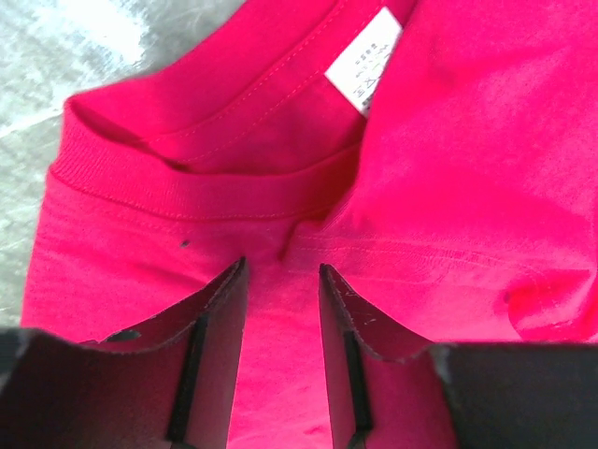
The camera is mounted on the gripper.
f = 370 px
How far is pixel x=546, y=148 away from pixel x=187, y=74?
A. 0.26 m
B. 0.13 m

B

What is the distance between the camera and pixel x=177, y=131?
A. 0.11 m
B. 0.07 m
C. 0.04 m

A

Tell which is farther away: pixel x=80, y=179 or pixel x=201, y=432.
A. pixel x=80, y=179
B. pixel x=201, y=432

A

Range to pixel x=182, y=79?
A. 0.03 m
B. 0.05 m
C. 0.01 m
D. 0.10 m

D

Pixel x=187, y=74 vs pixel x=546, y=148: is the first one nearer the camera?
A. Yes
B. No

A

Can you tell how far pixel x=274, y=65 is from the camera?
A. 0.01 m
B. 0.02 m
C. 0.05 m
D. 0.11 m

D

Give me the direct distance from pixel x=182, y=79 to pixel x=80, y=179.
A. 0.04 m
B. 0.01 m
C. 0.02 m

A

